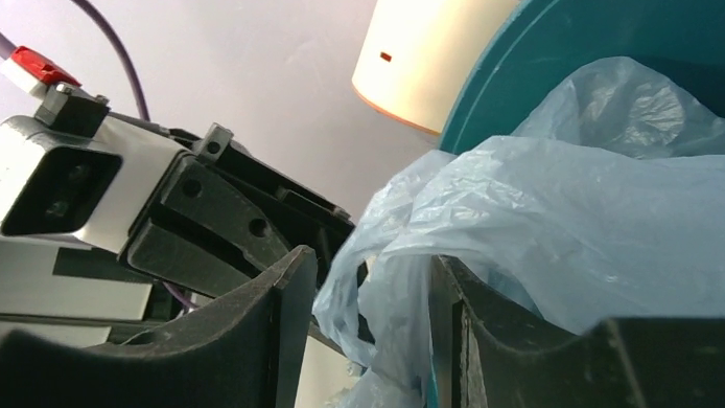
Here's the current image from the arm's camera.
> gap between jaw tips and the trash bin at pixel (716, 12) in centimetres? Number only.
16.1
